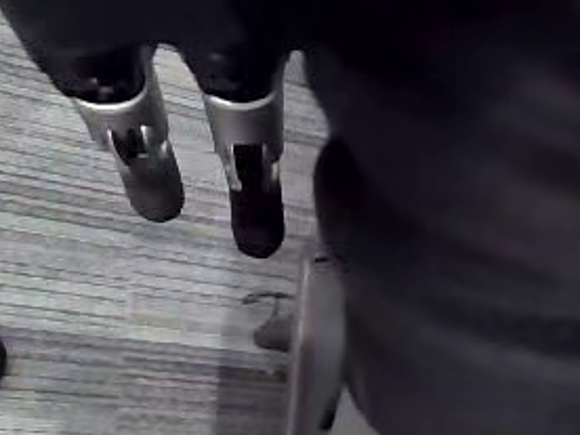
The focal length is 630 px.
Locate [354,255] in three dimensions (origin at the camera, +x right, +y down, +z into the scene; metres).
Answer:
(0.009, 0.006, 0.092)

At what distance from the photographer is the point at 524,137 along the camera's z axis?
0.07 m

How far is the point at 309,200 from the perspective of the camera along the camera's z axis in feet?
2.06

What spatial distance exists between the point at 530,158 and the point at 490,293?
1.9 centimetres

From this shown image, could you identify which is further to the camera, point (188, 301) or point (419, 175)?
point (188, 301)

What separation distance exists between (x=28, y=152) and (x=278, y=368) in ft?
0.94

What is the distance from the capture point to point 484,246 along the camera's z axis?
76mm

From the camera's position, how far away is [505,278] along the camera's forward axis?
7.7 centimetres

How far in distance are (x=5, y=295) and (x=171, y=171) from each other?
0.43 metres

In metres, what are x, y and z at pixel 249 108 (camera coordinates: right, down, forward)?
(-0.009, -0.022, 0.143)

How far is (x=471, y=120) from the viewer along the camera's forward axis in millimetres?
69

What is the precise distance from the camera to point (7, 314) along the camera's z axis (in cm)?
54.8

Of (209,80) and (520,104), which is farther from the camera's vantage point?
(209,80)

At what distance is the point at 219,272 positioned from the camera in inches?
23.42

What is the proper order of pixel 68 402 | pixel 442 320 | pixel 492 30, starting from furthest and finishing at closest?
1. pixel 68 402
2. pixel 442 320
3. pixel 492 30

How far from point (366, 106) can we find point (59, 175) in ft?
1.76

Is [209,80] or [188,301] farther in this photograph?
[188,301]

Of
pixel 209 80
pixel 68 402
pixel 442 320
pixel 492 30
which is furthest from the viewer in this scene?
pixel 68 402

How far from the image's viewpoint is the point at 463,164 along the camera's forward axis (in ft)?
0.24

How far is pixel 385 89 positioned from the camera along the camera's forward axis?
7.4cm

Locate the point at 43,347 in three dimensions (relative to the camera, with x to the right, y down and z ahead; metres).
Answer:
(-0.210, 0.112, 0.548)
